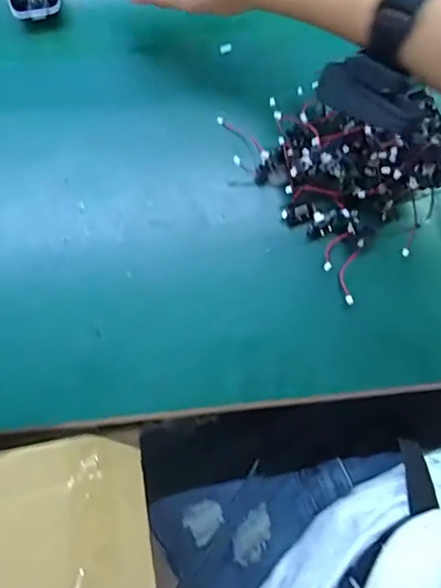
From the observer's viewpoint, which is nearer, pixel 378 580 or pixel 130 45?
pixel 378 580

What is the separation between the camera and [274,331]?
399 millimetres

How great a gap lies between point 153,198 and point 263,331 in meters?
0.135

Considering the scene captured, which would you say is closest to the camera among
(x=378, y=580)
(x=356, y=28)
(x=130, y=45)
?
(x=356, y=28)

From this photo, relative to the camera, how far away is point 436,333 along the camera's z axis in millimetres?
397

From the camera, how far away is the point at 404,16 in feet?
0.948

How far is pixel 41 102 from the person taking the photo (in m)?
0.415

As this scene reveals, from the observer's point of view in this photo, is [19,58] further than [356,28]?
Yes

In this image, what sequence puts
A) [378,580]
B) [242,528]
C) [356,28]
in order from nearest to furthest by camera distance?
[356,28] < [378,580] < [242,528]

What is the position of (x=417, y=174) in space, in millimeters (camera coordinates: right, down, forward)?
(145, -89, 375)

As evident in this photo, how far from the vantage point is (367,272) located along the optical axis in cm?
40.6

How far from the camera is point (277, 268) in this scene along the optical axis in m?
0.405

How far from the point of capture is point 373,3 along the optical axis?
28.9cm

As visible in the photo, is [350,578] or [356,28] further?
[350,578]

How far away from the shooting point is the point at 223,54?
0.432 meters

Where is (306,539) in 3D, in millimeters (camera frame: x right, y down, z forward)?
(73, 204, 476)

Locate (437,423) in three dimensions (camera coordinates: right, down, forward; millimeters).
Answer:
(209, 121, 529)

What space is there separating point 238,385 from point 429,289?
0.161m

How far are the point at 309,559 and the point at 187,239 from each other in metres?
0.287

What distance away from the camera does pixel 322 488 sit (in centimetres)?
48.0

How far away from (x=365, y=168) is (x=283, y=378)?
0.175 meters

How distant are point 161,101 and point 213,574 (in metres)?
0.421
